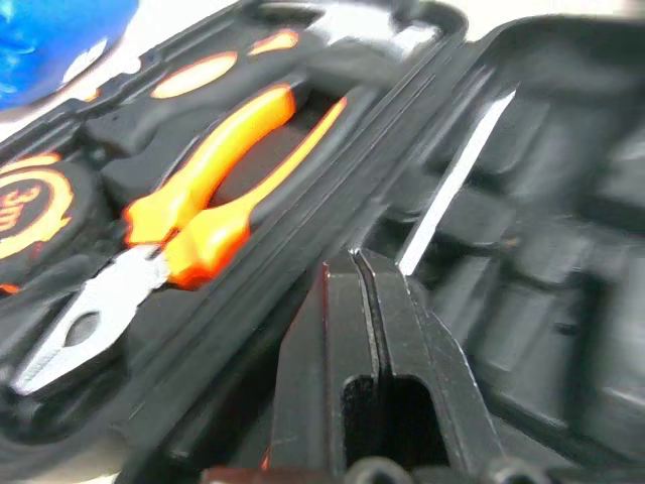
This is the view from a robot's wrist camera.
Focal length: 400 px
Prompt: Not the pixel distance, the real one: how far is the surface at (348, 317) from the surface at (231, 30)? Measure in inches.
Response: Roughly 7.6 in

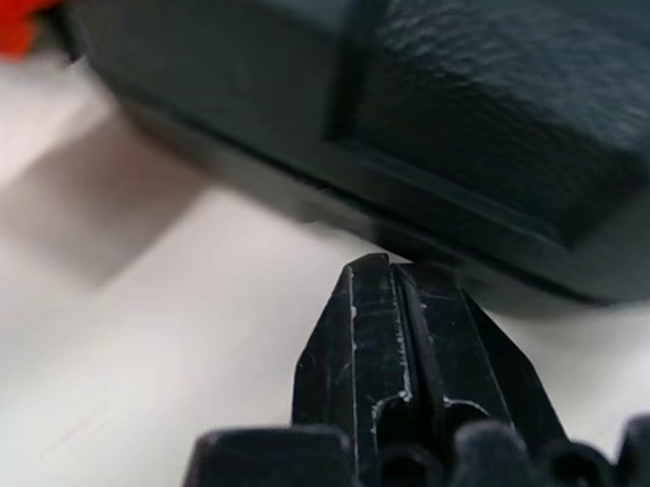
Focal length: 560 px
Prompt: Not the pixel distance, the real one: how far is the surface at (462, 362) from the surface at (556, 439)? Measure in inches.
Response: Roughly 0.5 in

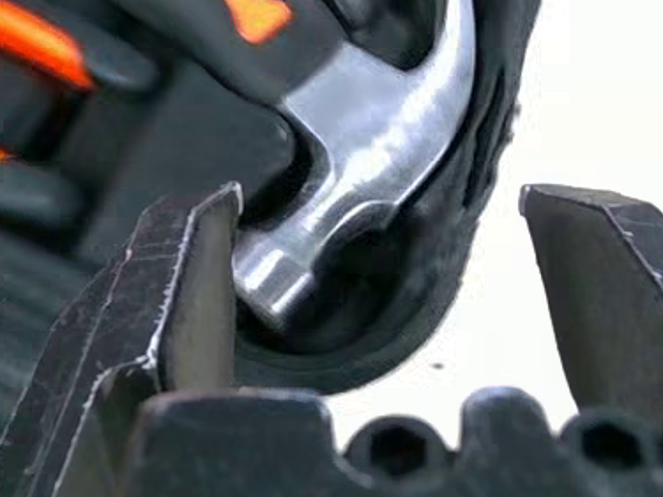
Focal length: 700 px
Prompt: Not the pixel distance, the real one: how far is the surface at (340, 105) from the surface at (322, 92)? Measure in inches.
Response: Roughly 0.2 in

